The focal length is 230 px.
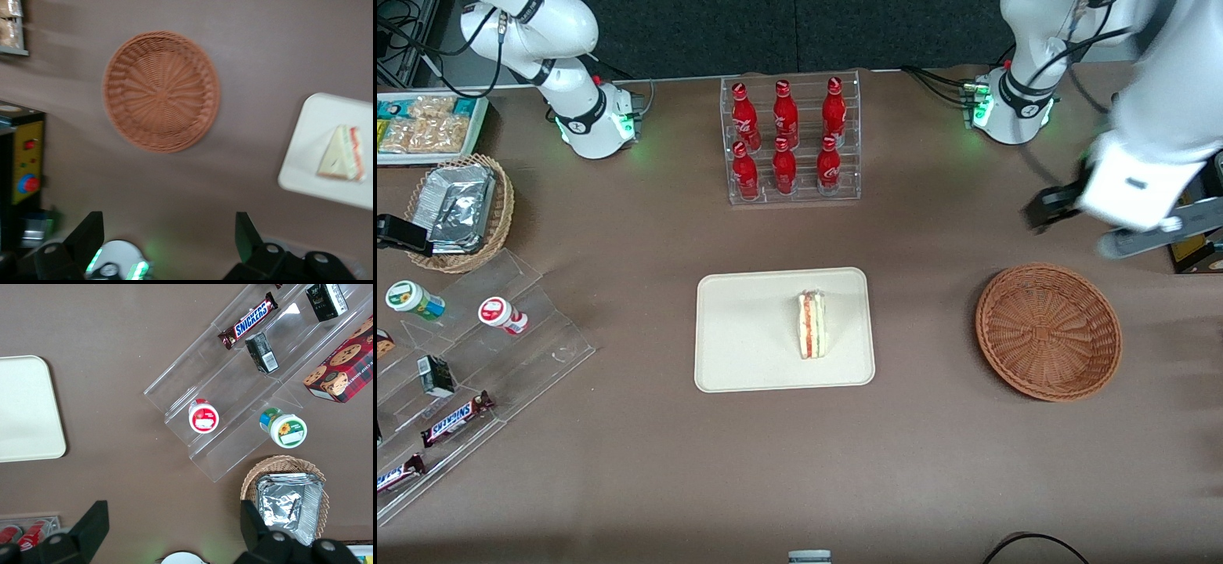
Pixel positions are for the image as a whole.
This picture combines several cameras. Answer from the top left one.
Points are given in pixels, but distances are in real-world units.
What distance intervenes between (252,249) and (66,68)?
2.220 feet

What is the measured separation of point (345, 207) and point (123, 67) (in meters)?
0.710

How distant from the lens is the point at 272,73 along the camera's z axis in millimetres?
561

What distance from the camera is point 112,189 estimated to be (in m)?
0.700

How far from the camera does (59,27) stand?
59.2 cm

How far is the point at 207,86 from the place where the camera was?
1.835ft

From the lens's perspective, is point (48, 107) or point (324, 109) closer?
point (324, 109)

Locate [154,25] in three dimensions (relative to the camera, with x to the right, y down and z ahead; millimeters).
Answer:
(-84, -293, 564)

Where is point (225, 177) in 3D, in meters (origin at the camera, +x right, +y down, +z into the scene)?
(0.106, 0.099, 0.646)

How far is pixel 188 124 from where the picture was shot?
1.975ft

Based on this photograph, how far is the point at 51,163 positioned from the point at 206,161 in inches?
18.95

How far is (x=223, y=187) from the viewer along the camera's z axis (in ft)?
2.145

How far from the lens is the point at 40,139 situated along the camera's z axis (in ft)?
2.162

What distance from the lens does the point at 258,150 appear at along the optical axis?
0.615 meters

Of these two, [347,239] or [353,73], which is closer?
[353,73]

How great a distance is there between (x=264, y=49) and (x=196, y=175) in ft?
1.235

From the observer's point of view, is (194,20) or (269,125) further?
(269,125)
